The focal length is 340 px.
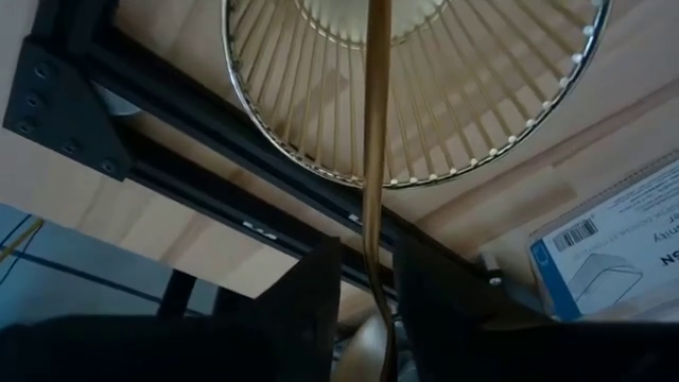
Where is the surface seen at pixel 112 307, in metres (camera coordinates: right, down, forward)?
(-1.367, 0.673, 2.031)

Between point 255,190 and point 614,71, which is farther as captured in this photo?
point 255,190

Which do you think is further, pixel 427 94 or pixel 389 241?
pixel 389 241

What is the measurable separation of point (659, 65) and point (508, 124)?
77 mm

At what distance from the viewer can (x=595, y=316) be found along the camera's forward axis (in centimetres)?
20.8

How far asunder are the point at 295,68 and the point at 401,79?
57mm

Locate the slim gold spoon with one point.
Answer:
[373,159]

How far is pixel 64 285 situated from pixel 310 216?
7.385 ft

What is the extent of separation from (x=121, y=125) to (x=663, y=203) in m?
0.320

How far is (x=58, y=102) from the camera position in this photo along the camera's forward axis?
0.163 meters

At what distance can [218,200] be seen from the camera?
226 mm

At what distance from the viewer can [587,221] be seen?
239mm

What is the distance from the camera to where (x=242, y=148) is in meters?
0.199

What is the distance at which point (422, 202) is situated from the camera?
25.6 centimetres

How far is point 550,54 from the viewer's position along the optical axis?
17.6 centimetres

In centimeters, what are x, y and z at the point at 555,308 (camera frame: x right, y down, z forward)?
(14.3, 7.6, 22.8)

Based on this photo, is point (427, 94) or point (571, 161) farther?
point (571, 161)

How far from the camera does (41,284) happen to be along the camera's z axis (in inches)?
73.12
